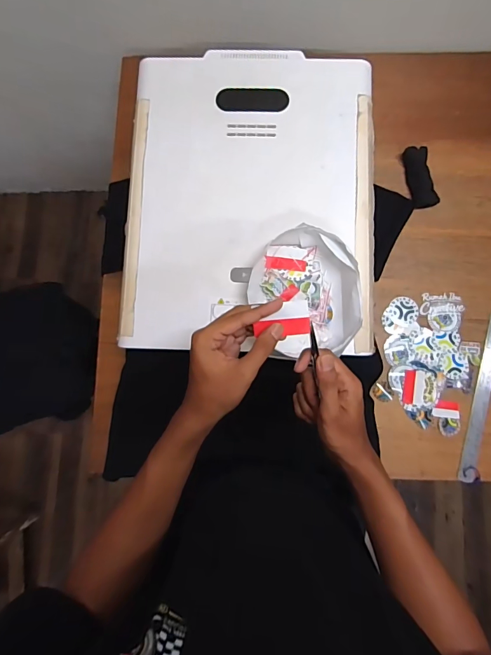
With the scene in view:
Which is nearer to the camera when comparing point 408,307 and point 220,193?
point 220,193

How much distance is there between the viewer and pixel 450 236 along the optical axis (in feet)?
2.438

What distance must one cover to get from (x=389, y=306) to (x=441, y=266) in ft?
0.446

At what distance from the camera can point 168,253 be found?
23.70 inches

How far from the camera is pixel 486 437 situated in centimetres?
71.8

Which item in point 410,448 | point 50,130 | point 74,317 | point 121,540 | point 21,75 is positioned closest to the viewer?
point 121,540

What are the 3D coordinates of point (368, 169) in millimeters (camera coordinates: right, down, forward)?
(204, -262, 598)

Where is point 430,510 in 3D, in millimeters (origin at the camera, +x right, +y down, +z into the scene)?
(701, 688, 1452)

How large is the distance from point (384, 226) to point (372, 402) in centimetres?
35.6

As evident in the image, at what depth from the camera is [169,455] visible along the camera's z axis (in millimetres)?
397

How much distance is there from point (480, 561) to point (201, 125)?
1758 mm

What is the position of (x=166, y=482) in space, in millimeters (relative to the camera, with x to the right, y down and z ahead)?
(-82, 159, 402)

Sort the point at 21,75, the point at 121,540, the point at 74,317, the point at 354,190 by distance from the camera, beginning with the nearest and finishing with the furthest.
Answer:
the point at 121,540 < the point at 354,190 < the point at 74,317 < the point at 21,75

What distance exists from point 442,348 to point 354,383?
40.7cm

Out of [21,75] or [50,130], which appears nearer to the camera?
[21,75]

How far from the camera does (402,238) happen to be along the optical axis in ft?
2.450

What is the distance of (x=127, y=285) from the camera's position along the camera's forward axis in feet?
1.996

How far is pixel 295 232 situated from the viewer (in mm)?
563

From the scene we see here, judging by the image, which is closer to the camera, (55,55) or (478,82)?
(478,82)

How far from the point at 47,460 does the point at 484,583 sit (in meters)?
1.722

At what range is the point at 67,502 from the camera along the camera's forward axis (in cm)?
155.4

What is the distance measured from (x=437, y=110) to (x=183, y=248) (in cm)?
65.8

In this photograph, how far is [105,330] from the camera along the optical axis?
0.763 m
